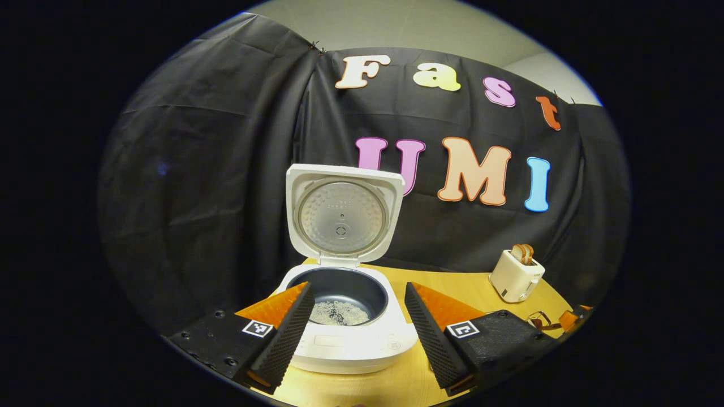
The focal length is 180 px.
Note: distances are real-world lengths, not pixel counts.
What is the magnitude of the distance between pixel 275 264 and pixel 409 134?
860 millimetres

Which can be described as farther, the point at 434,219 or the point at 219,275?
the point at 434,219

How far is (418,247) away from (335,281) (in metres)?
0.47

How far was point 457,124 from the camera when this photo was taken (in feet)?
1.92

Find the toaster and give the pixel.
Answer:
[516, 274]

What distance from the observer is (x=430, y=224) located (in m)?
0.71

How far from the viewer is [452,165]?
62.6 centimetres

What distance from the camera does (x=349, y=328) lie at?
0.634 ft

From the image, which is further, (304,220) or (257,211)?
(257,211)

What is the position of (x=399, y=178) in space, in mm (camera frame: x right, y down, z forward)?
(69, -61, 320)

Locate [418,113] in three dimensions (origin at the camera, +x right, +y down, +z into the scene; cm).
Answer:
(23.3, -43.8, 62.4)

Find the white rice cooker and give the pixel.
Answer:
[350,333]

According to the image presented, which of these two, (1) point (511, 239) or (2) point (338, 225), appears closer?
(2) point (338, 225)

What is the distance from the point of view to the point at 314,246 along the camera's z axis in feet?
1.24

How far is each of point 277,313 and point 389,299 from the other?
26.0 cm

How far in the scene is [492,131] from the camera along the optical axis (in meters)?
0.54

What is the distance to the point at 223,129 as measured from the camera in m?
0.39

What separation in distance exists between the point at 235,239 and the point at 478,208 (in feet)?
3.04

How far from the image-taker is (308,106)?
68.6 centimetres
